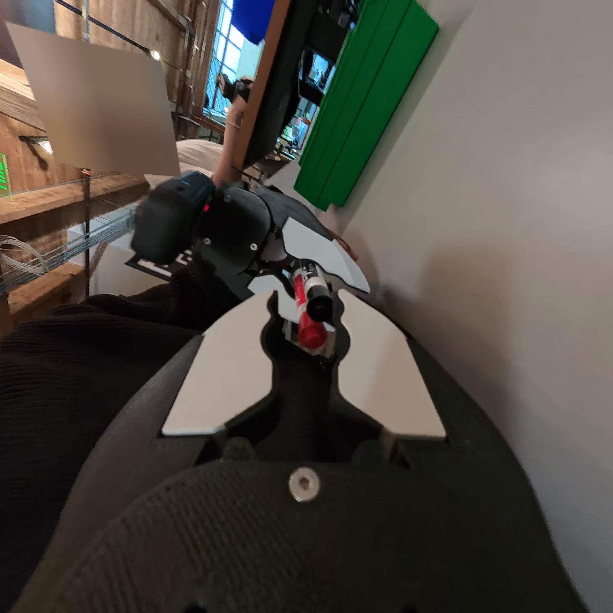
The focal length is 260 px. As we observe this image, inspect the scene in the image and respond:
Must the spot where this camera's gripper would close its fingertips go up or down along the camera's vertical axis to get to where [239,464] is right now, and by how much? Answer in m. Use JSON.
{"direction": "down", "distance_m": 0.040}

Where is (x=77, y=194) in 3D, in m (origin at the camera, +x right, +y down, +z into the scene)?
(-2.892, -1.417, 3.247)

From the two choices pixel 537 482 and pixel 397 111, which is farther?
pixel 397 111

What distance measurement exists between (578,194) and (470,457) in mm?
137

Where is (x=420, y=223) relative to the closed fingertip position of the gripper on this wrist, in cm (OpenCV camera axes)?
(10.3, -6.8, 8.6)

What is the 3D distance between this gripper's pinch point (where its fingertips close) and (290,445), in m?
0.188

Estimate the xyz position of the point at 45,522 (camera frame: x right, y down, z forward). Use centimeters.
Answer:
(-18.3, 15.2, 18.1)

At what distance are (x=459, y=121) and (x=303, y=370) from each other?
1.027 ft

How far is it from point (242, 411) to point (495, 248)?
16.4cm

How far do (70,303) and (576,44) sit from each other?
18.585 ft

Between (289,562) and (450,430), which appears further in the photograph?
(450,430)

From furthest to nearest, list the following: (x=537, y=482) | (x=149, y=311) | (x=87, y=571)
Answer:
1. (x=149, y=311)
2. (x=537, y=482)
3. (x=87, y=571)

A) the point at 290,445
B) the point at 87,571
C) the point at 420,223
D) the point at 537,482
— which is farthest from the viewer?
the point at 290,445

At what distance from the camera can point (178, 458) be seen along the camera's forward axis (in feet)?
0.190

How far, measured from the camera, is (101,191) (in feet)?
11.975

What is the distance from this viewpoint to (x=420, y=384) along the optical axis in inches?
3.04

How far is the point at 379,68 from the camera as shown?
0.369 metres

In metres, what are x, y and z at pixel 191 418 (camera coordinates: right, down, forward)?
(-0.030, 0.029, 0.066)

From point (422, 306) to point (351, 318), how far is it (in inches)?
4.36

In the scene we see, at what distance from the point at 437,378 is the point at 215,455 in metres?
0.067

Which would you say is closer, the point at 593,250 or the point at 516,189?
the point at 593,250

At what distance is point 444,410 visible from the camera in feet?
0.230

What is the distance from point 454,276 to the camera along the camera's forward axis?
173 millimetres

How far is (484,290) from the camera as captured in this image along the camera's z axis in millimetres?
148

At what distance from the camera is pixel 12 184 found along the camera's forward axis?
2775 mm

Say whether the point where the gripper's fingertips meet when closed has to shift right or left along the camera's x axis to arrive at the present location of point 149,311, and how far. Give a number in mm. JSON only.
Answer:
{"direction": "left", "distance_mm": 229}

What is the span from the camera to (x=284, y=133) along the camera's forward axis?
4749 millimetres
